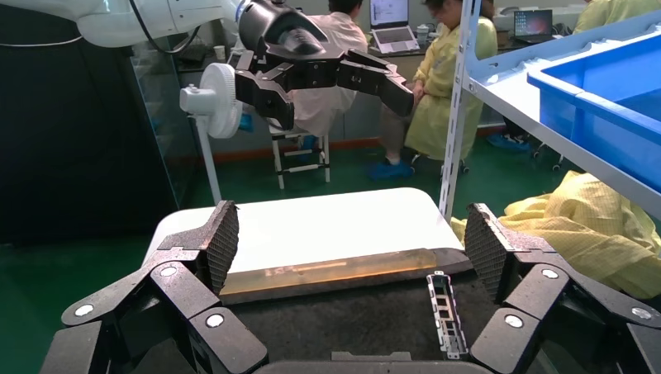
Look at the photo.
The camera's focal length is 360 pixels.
(1) Quick one: the surface at [531, 207] or the surface at [433, 144], which is farther out from the camera?
Solution: The surface at [433, 144]
(2) Quick one: the surface at [120, 91] or the surface at [411, 73], which is farther out from the camera?
Solution: The surface at [411, 73]
(3) Quick one: the surface at [115, 268] or the surface at [461, 211], which is farther out from the camera?
Solution: The surface at [461, 211]
(4) Check whether the distance from the camera to the surface at [490, 172] exceeds 5 feet.
Solution: Yes
(5) what's the real distance the surface at [115, 268] to the surface at [411, 73]
A rough figure will do. Spell it out.
Solution: Seven feet
